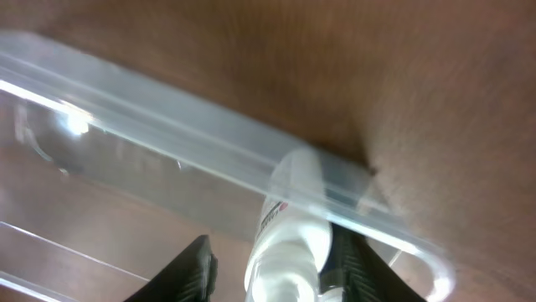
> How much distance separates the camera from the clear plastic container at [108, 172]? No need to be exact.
about 25 cm
